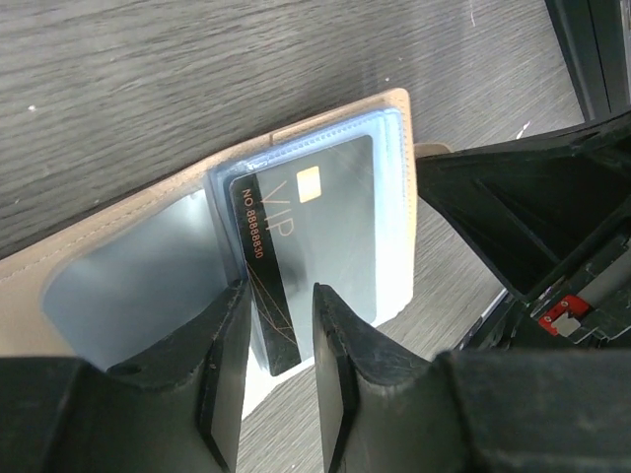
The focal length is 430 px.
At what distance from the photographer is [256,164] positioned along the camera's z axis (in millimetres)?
128

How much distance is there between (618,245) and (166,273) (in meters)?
0.142

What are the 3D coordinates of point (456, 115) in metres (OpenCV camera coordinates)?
(0.078, -0.067, 0.241)

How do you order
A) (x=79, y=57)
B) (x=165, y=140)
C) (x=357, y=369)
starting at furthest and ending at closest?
(x=165, y=140) > (x=79, y=57) > (x=357, y=369)

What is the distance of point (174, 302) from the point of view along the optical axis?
129mm

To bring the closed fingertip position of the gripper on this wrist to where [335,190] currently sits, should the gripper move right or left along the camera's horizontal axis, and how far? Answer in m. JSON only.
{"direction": "right", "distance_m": 0.020}

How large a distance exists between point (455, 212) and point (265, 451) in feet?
0.460

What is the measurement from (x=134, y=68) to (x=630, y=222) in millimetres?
155

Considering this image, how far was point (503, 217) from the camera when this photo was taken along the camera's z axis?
182mm

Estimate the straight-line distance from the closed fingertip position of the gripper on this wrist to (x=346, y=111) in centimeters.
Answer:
7.0

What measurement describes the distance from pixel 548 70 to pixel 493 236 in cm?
21.2

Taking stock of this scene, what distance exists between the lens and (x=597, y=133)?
0.484 feet

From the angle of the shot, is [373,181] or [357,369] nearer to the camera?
[357,369]

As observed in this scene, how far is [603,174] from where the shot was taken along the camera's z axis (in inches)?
5.89

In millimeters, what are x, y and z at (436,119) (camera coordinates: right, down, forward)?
(62, -60, 225)

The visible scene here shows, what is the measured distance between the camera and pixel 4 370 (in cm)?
3.2

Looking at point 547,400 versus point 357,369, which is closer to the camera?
point 547,400

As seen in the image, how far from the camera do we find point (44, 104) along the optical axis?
0.091 meters

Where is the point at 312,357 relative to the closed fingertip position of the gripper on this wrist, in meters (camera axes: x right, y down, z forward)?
(0.012, 0.031, 0.025)

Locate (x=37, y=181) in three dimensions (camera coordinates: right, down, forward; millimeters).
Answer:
(-65, -13, 94)

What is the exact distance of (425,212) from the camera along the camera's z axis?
0.244m

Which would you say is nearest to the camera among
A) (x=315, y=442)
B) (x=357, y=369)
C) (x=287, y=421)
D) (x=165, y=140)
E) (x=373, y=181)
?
(x=357, y=369)

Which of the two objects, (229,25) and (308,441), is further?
(308,441)

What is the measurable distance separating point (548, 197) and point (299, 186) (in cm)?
9.8

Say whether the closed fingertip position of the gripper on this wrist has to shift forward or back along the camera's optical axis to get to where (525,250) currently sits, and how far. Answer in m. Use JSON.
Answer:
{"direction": "forward", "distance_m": 0.032}

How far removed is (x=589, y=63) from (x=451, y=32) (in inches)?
8.56

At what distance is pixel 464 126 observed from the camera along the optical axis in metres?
0.252
